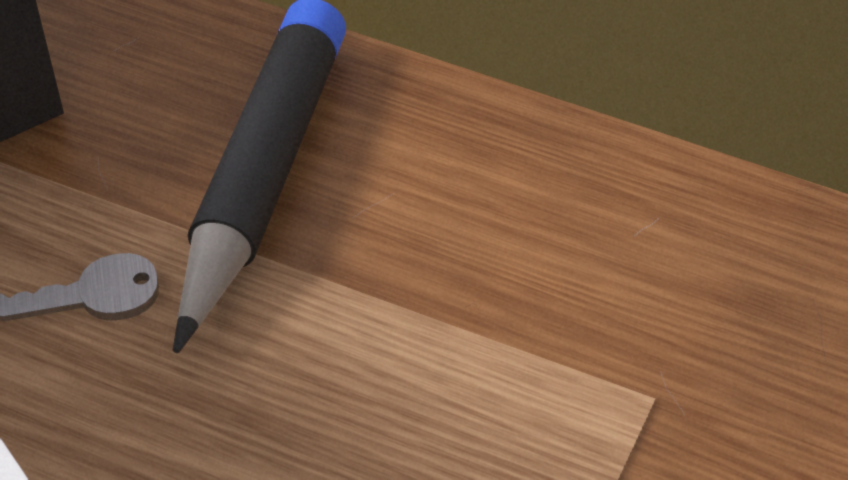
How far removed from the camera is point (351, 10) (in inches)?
57.07

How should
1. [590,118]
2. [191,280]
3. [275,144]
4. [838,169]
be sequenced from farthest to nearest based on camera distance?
[838,169], [590,118], [275,144], [191,280]

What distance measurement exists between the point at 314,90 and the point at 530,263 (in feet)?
0.249

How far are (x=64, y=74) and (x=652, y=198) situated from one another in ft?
0.548

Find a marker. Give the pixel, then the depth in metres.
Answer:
[258, 158], 0.380 metres

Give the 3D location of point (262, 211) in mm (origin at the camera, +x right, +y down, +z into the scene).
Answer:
(-39, -7, 374)

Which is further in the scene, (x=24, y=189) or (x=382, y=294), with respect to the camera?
(x=24, y=189)

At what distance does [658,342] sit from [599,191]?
0.051 m

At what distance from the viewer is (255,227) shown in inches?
14.58

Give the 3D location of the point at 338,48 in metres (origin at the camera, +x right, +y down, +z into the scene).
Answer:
(-0.024, -0.053, 0.422)

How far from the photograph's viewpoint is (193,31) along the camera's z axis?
1.446ft

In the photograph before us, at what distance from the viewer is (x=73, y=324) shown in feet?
1.202

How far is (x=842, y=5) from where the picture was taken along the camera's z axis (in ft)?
4.747

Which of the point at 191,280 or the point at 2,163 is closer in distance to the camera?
the point at 191,280

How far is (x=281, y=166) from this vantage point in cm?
38.5

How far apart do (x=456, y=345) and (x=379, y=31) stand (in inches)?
42.95

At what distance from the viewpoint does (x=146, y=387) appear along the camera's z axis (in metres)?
0.353

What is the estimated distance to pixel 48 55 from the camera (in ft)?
1.313
